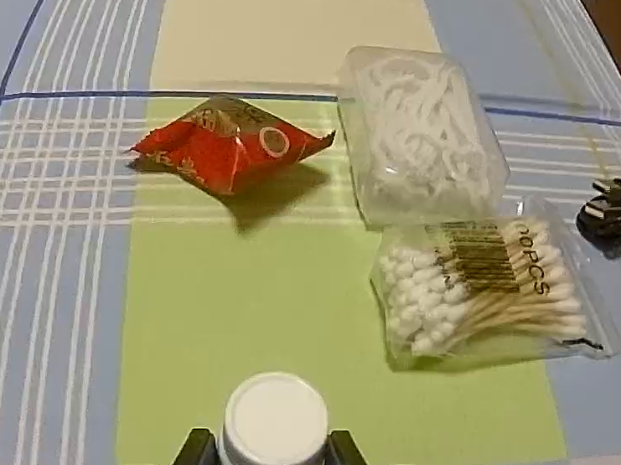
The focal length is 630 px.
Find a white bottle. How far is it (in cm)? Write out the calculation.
Position in the image: (273, 435)
Edge pixels: (219, 437), (322, 454)
Size in the image = √((322 - 219)² + (454 - 437)²) = 104 px
Actual size ≈ 2.1 cm
Distance from the camera = focal length · actual size / size in the image = 630 · 2.1 / 104 = 12.7 cm
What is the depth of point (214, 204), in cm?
23.9
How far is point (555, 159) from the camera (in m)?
0.27
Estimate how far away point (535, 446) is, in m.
0.19
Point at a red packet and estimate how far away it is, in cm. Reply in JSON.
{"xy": [227, 144], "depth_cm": 22.0}
